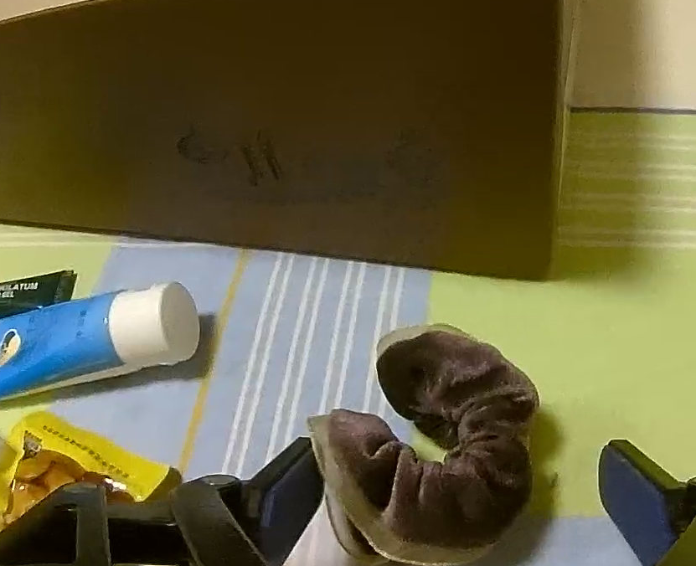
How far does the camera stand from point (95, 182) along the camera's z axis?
0.746 ft

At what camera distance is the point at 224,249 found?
238mm

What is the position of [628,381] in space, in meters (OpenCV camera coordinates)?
(0.083, 0.030, 0.170)

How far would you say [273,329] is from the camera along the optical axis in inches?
8.36

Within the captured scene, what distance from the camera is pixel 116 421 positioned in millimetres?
206

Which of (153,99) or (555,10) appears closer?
(555,10)

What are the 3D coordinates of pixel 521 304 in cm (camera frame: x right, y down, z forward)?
(5.5, 0.7, 19.5)

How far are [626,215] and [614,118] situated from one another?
52mm

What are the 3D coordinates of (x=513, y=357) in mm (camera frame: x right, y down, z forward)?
(50, 23, 185)

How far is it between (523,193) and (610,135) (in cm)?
9.0

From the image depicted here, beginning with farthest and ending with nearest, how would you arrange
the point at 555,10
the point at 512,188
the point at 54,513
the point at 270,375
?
the point at 270,375
the point at 512,188
the point at 555,10
the point at 54,513

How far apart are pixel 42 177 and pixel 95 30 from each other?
0.333ft

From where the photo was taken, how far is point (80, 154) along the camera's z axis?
8.42 inches

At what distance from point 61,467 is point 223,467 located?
2.23 inches

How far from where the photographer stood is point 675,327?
176 mm

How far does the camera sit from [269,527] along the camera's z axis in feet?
0.33

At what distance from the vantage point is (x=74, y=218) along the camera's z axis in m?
0.26

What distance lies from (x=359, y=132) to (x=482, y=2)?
5.5cm

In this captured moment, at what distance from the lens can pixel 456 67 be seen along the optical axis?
0.443 ft

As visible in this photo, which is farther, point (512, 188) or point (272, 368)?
point (272, 368)

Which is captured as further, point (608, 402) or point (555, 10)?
point (608, 402)

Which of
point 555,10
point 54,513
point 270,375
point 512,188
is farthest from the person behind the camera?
point 270,375

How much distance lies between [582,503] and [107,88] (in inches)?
7.25
